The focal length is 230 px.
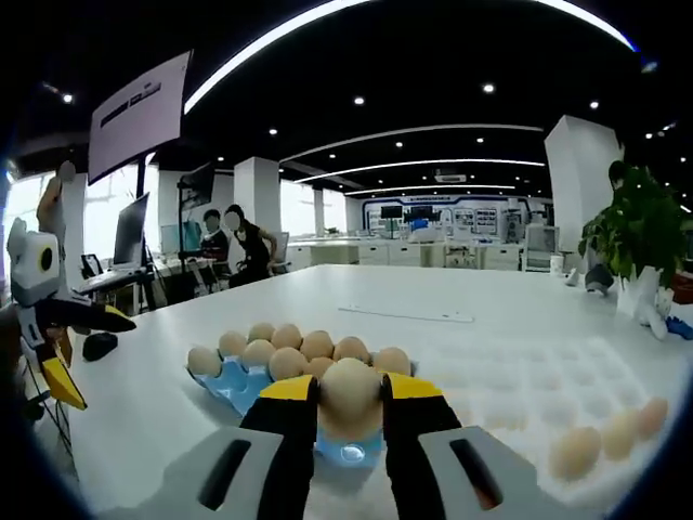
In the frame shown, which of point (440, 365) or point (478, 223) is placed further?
point (478, 223)

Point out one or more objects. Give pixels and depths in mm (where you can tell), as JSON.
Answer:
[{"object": "blue egg tray", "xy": [231, 381], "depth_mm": 206}, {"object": "dark ceiling", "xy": [433, 65]}]

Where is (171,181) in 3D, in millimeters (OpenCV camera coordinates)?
(-3868, -1896, 3552)

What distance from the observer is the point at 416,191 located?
6175mm

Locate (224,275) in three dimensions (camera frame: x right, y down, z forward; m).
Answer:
(-1.491, 0.080, 2.426)

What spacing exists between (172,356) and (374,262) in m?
2.710

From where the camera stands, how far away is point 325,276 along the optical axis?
3.046 feet

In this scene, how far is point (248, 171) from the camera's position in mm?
4068

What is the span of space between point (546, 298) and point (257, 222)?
4592 mm

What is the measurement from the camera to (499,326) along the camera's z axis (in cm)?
35.7

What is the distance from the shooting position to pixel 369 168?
5.343 metres

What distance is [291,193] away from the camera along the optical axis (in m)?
5.847

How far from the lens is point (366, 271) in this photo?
40.80 inches

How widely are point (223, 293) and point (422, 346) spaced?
0.657 meters

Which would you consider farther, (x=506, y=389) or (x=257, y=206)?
(x=257, y=206)

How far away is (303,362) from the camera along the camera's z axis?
205 mm

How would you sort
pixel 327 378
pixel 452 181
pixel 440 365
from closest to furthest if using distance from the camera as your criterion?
pixel 327 378, pixel 440 365, pixel 452 181

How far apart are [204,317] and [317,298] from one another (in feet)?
1.016
